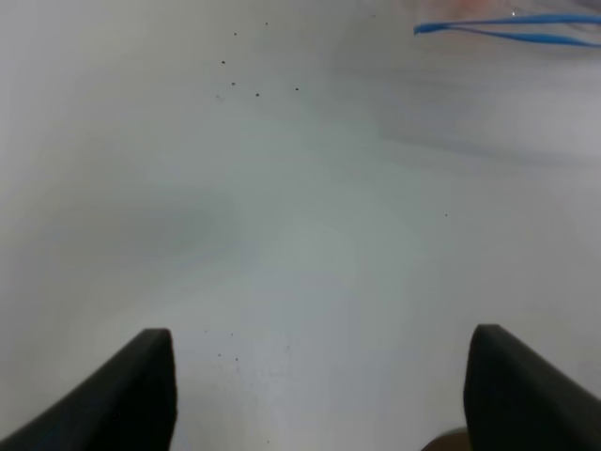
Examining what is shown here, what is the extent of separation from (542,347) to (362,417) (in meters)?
0.119

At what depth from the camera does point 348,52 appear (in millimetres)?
502

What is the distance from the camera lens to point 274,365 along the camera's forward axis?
33.9 centimetres

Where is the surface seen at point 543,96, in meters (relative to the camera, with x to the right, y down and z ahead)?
(0.197, -0.110, 0.477)

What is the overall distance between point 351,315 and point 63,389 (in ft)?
0.569

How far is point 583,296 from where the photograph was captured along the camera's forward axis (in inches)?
14.64

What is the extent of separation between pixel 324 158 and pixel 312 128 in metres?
0.032

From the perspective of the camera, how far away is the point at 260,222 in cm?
40.2

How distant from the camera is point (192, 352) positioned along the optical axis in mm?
342

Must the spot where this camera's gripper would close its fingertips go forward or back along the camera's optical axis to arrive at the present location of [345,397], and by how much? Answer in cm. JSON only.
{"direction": "forward", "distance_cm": 20.5}

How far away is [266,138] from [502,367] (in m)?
0.364

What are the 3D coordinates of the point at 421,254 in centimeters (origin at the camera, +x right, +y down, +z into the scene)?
(7.9, 1.7, 38.9)

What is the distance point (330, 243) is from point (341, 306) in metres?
0.050

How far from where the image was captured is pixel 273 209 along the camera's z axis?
0.409 meters

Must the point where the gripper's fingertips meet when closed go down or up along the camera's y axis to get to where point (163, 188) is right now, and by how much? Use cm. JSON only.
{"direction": "up", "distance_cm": 6.0}

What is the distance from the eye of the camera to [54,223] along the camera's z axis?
1.300ft

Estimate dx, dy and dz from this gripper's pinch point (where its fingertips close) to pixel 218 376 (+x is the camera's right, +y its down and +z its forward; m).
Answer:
(-0.055, 0.056, 0.211)

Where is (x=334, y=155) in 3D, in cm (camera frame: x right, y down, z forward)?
(2.3, -5.7, 44.1)

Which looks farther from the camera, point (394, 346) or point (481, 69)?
point (481, 69)

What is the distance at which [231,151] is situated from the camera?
1.441 feet

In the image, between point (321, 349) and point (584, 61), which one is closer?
point (321, 349)

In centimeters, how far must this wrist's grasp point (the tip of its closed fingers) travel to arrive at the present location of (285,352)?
22.5

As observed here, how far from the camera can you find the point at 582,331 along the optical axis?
1.170 feet

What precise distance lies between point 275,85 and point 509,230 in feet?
0.724
